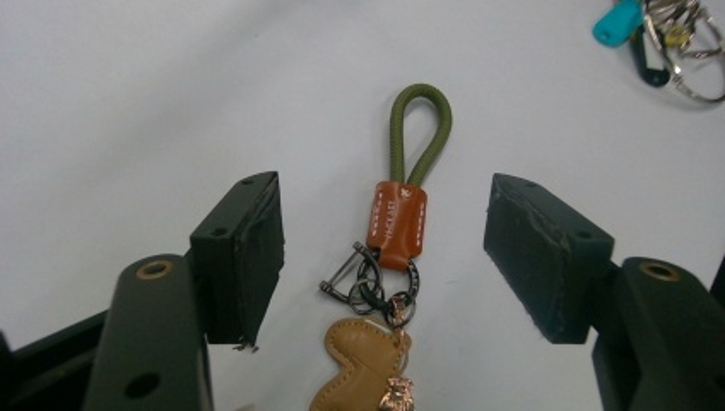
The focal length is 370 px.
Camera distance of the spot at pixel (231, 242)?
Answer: 7.4 centimetres.
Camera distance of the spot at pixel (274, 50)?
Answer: 20.7 centimetres.
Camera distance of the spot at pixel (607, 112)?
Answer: 23.2 centimetres.
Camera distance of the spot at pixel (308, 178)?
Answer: 18.2 centimetres.
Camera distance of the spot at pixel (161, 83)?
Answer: 18.9 centimetres.
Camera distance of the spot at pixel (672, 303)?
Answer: 6.2 centimetres.
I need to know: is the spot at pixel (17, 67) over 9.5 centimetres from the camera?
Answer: Yes.
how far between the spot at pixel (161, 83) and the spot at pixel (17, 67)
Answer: 6.5 centimetres.
